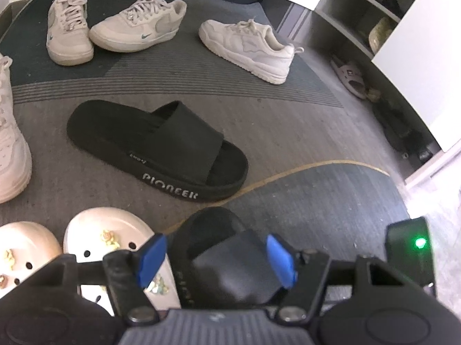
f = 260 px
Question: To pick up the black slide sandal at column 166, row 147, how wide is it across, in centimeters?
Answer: Maybe 12.0cm.

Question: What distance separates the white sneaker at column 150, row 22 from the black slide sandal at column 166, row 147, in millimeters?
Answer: Around 361mm, point to point.

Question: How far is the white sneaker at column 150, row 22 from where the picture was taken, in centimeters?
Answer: 48.5cm or so.

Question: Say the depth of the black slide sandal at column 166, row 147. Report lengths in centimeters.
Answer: Depth: 32.6cm.

